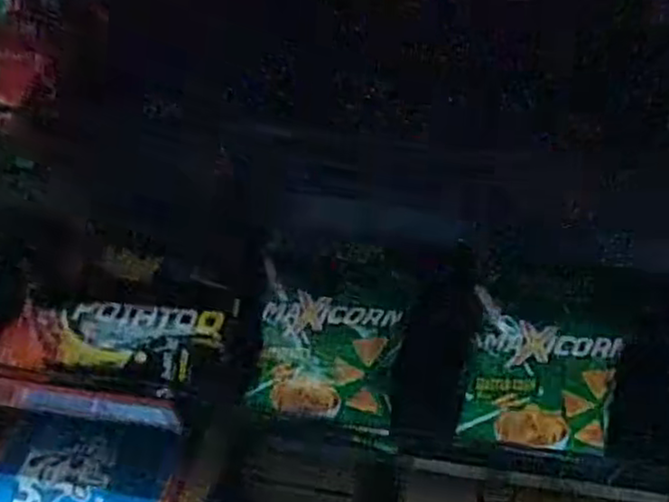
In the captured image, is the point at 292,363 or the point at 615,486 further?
the point at 615,486

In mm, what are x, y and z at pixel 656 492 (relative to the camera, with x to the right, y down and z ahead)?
(289, 217, 588)

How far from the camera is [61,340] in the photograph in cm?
57.0

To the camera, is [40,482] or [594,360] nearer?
[594,360]

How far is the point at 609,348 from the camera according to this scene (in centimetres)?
51.2

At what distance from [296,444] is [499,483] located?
0.871ft

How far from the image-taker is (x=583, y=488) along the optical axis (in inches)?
24.54

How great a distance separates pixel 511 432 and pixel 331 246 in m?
0.21

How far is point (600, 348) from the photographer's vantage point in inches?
20.14

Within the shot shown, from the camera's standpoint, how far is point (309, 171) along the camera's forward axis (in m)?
0.58

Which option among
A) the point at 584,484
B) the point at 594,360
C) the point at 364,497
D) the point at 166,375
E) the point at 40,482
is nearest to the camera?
the point at 594,360

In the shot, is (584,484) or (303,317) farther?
(584,484)

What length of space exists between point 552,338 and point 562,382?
0.114 feet

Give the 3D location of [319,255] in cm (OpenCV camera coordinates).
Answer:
(-1.2, 0.4, 59.8)

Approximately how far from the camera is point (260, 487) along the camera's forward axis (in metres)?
0.80

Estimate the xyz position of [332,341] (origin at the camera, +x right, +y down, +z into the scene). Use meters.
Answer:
(-0.001, 0.071, 0.542)

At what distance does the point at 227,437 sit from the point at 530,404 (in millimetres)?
401

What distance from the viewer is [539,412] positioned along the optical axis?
0.52 metres

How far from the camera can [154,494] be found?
0.69 meters

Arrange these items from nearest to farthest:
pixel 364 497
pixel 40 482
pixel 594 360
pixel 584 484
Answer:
pixel 594 360 < pixel 584 484 < pixel 40 482 < pixel 364 497

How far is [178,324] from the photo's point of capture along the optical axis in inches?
22.26

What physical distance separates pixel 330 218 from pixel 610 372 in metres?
0.26

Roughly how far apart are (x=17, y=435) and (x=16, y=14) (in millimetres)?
479
